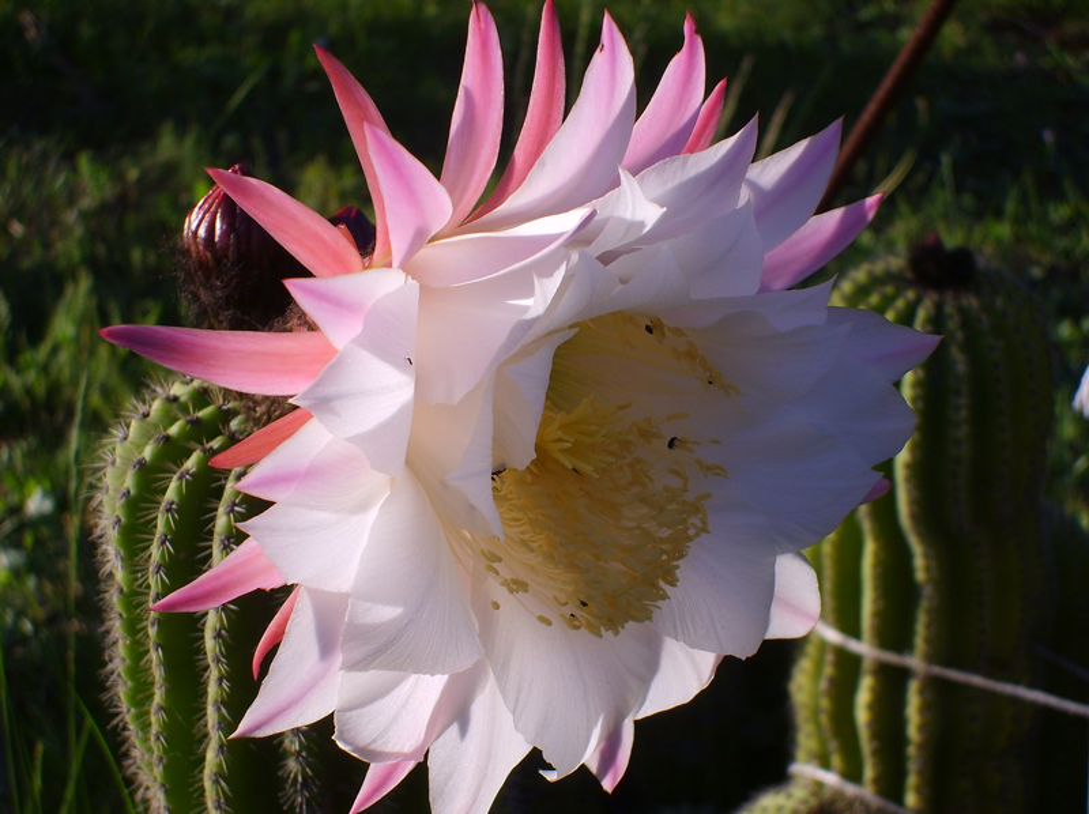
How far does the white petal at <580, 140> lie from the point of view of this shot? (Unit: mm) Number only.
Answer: 264
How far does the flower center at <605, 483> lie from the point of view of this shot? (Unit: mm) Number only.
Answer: 304
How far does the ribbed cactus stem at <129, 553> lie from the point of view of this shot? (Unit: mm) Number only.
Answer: 318
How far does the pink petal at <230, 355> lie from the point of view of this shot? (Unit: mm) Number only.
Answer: 256
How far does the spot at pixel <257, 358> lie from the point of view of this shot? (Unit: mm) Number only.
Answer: 259
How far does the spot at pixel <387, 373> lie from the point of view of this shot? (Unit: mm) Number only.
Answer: 250
